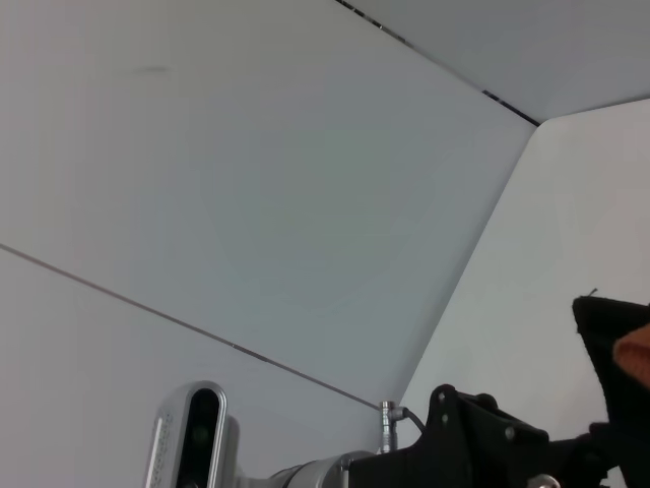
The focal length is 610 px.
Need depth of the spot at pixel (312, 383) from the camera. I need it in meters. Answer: 0.738 meters
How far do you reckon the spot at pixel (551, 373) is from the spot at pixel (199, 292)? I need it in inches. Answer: 14.9 inches
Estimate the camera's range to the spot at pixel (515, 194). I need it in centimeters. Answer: 74.4 centimeters
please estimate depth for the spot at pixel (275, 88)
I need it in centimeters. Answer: 69.6 centimeters
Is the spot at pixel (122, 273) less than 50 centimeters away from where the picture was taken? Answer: no
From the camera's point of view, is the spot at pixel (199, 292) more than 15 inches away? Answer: yes
